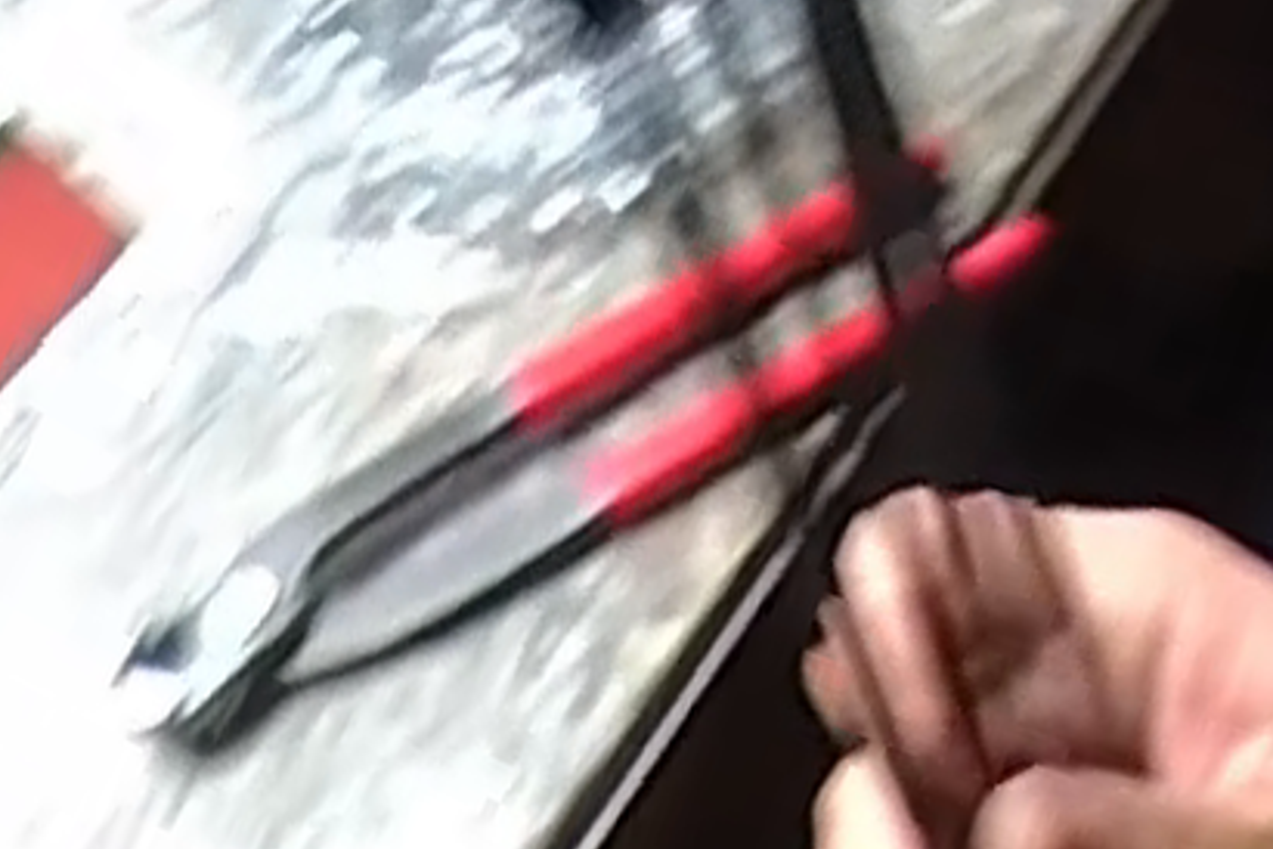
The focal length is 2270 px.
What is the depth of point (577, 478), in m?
0.42
